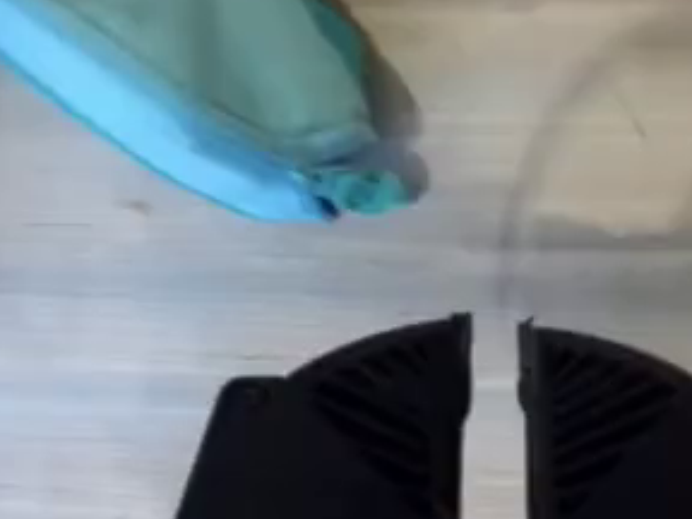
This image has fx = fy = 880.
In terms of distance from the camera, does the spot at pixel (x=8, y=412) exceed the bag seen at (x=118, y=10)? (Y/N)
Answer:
Y
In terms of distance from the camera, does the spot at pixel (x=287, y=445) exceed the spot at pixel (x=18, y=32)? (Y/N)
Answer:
N
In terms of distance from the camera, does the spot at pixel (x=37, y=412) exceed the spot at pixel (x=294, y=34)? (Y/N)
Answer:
Y
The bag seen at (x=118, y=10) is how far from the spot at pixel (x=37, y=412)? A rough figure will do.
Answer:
about 8 in
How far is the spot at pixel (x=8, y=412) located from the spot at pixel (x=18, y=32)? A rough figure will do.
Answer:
about 8 in
